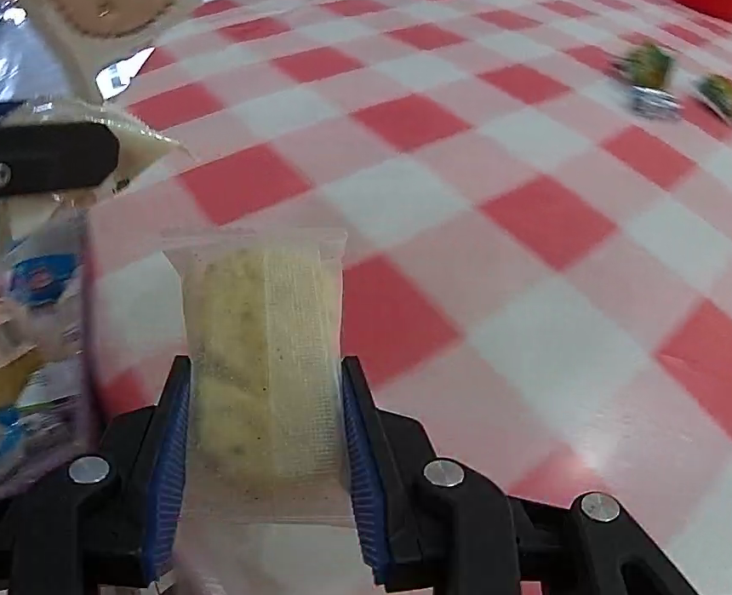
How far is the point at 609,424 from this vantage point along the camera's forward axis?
0.174 meters

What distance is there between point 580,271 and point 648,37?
1.376 feet

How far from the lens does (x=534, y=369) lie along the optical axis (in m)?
0.191

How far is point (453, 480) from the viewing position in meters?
0.080

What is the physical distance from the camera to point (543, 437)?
0.171 metres

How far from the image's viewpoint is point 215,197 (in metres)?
0.257

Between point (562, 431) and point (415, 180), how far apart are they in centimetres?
15.0

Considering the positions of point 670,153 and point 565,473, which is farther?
point 670,153

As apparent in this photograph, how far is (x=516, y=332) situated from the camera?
0.663 ft

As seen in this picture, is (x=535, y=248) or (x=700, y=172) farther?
(x=700, y=172)

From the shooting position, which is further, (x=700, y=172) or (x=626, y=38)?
(x=626, y=38)

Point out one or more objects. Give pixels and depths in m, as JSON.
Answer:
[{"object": "wrapped snack", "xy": [264, 358], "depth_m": 0.117}]

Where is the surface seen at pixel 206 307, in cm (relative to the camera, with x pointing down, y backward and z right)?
(0.3, -12.1, -3.8)

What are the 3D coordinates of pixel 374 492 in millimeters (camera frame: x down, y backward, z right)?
(31, -81, 2)

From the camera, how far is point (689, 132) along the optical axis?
322mm

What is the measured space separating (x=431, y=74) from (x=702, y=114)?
0.762ft

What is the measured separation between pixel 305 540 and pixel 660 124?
35.3cm

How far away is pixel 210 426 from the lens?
0.113 metres
